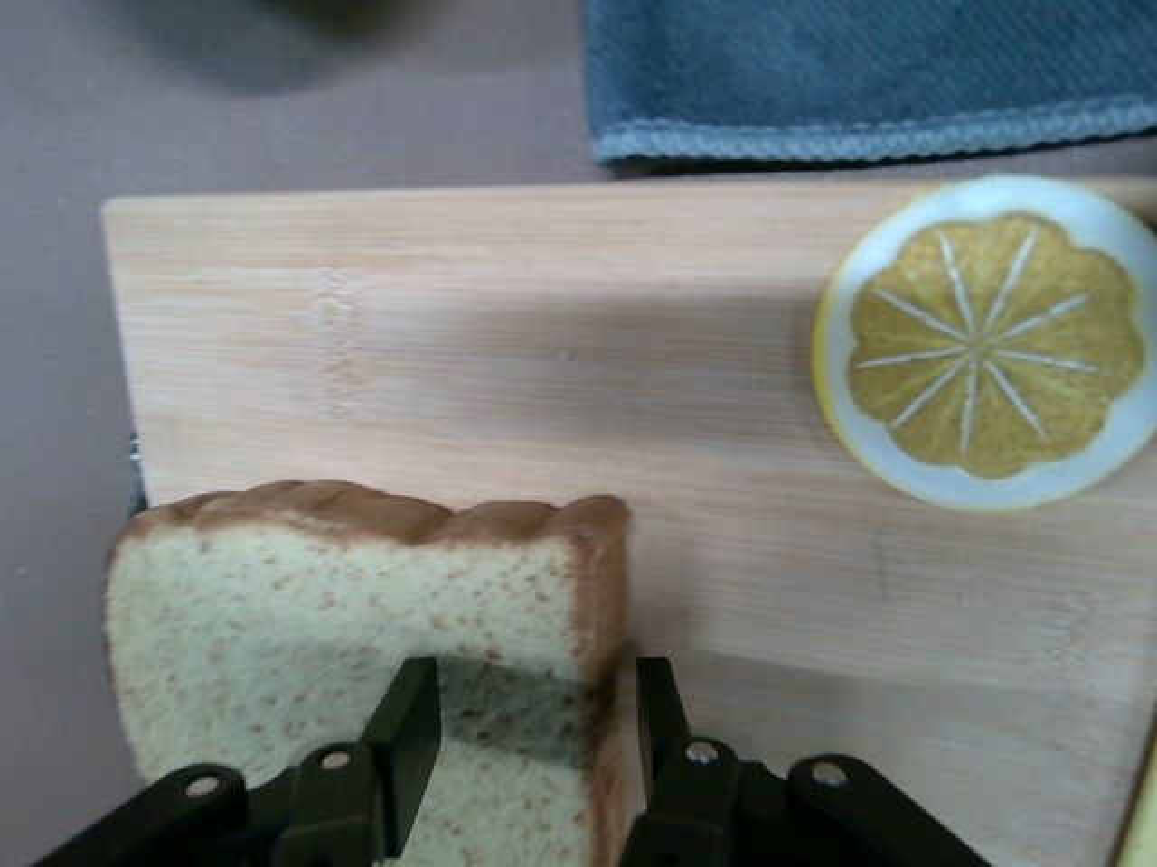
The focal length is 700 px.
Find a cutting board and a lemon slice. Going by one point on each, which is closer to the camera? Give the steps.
Cutting board: pixel (456, 347), depth ≈ 15.7 cm
Lemon slice: pixel (986, 360), depth ≈ 12.3 cm
Comparison: 12.3 < 15.7
Closer to the camera: lemon slice
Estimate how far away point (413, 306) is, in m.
0.158
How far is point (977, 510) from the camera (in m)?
0.130
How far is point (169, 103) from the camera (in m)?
0.175
